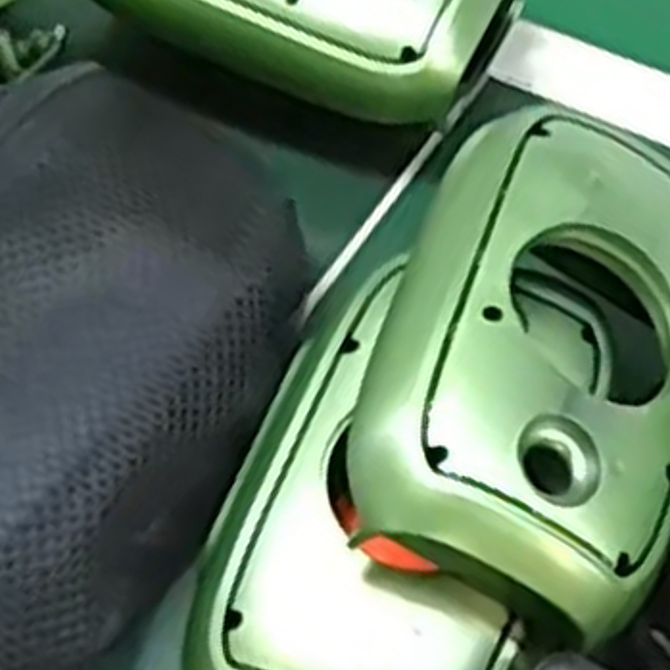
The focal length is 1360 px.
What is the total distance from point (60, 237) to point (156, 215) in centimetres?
3.0

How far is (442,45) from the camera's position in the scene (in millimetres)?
477

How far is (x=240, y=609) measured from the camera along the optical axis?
35.0 centimetres

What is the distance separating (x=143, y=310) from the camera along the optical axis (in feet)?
1.258

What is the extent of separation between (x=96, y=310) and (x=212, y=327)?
3.2 centimetres

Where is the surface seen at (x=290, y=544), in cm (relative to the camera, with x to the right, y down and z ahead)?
(-1.2, 5.5, 35.6)

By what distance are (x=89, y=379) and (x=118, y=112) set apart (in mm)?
106

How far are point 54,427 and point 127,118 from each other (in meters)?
0.122

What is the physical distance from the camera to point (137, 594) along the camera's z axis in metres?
0.368

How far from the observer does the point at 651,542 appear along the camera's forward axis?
340 mm

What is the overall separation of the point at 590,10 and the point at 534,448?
1.266 m

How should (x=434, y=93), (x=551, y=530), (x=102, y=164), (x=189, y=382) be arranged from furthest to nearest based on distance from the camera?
1. (x=434, y=93)
2. (x=102, y=164)
3. (x=189, y=382)
4. (x=551, y=530)

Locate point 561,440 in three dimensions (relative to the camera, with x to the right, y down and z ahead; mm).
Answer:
(56, 26, 336)

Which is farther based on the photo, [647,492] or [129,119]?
[129,119]

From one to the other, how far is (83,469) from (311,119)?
0.272 m

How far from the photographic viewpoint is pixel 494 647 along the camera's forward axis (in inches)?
13.65

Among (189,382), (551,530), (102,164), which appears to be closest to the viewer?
(551,530)

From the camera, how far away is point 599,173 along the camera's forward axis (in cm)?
38.5

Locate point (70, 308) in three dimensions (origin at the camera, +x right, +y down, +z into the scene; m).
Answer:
(-0.073, -0.007, 0.380)

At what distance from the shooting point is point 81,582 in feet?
1.136

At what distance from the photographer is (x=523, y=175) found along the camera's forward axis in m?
0.381

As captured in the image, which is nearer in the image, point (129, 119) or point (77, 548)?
point (77, 548)
